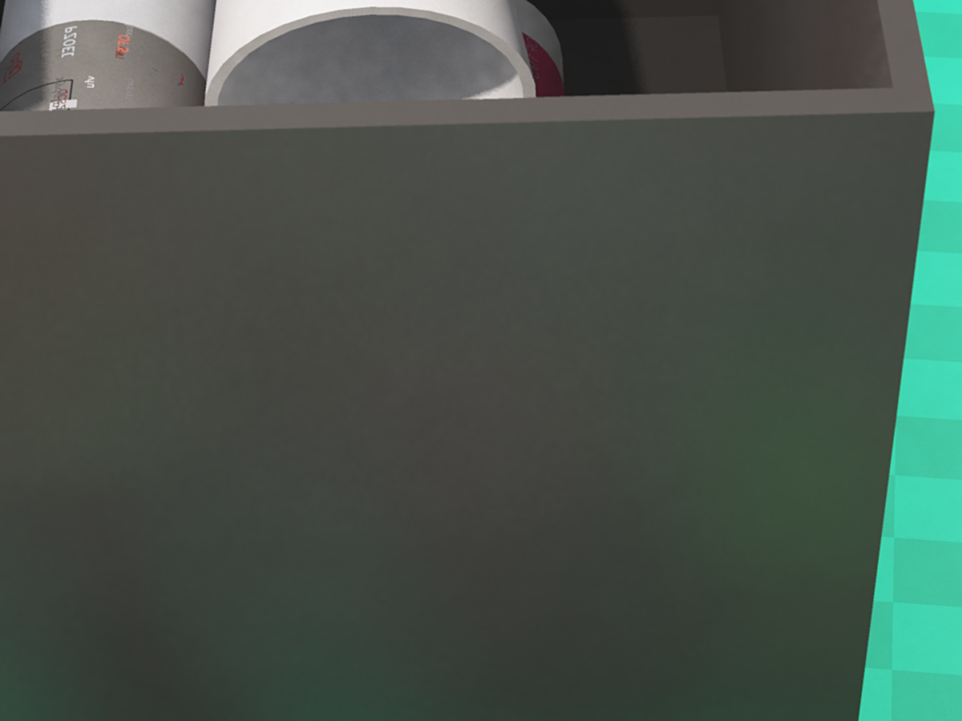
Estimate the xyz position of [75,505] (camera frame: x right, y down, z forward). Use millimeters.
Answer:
(-79, 28, 546)

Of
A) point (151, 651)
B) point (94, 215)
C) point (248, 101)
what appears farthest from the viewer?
point (248, 101)

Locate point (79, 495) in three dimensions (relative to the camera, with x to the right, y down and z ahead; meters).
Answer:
(-0.078, 0.026, 0.544)

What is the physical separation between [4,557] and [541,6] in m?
0.33

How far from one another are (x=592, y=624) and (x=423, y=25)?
0.655 ft

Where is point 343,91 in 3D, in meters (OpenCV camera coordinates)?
(-0.035, -0.068, 0.710)

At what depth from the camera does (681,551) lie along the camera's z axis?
1.834 feet

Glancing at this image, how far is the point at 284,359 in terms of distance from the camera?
20.38 inches

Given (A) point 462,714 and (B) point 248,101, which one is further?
(B) point 248,101

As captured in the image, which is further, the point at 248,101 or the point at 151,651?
the point at 248,101

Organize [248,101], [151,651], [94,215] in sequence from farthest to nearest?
[248,101], [151,651], [94,215]

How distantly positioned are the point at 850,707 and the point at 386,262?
164mm

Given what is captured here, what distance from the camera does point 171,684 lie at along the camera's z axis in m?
0.59

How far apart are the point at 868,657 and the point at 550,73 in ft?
0.60

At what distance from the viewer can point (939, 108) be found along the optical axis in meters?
0.81

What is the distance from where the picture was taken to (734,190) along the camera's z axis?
0.49 metres

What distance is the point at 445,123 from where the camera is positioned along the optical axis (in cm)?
47.7

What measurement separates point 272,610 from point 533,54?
0.23 meters

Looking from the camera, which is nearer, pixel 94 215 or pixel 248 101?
pixel 94 215

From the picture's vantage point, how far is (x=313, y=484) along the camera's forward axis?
0.54 metres

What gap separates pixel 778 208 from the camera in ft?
1.61

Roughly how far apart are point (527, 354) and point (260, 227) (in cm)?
5.8

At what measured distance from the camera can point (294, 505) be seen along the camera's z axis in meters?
0.55
